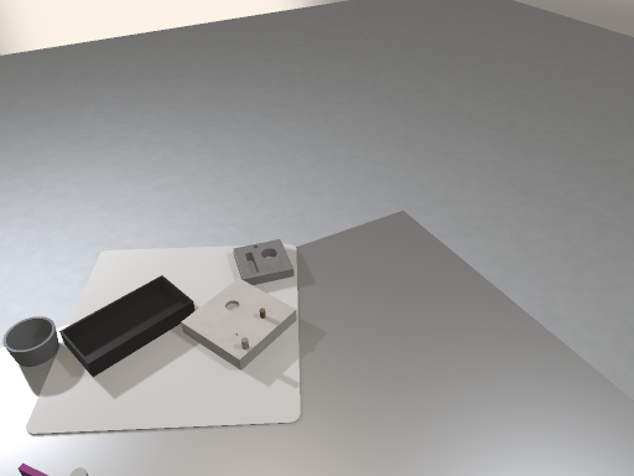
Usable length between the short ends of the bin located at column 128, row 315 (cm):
21.1cm
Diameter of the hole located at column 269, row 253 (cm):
3.5cm
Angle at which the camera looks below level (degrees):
37°
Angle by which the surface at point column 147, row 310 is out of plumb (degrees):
90°
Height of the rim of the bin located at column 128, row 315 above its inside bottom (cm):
3.1cm
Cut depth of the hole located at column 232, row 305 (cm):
0.8cm
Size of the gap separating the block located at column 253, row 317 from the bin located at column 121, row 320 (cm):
1.7cm
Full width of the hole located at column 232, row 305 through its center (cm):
2.7cm
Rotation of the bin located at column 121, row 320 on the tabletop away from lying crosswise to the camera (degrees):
45°
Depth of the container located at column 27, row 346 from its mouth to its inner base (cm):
4.2cm
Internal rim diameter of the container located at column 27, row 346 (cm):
7.7cm
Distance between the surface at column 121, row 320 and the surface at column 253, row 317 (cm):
26.1cm
